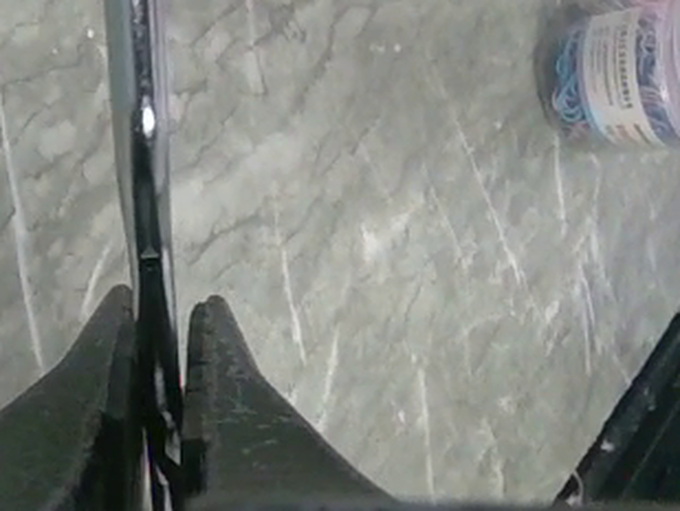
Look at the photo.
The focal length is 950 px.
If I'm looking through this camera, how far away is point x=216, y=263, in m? about 0.233 meters
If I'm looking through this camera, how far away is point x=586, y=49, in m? about 0.327 meters
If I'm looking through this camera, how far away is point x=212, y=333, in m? about 0.124 meters
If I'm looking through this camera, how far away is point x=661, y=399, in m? about 0.406 meters
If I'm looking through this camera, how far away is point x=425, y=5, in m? about 0.294 meters
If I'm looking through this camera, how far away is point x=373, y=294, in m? about 0.277 meters
